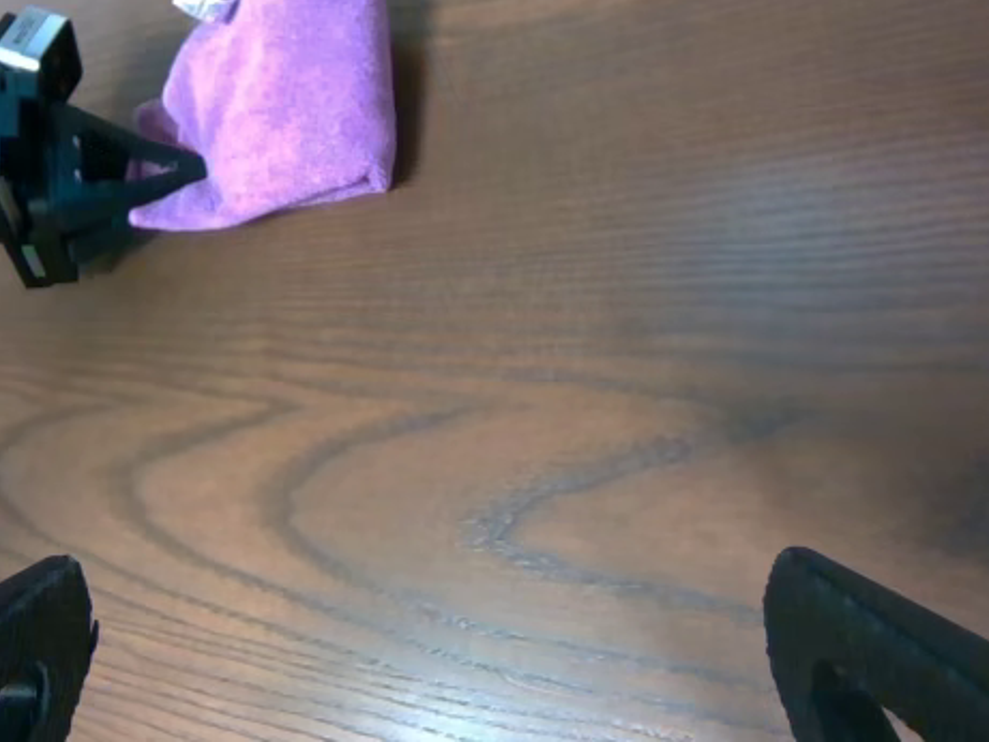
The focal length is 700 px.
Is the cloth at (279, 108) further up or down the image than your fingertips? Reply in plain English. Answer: The cloth at (279, 108) is further up in the image.
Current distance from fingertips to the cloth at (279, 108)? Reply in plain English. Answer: Approximately 11.1 in.
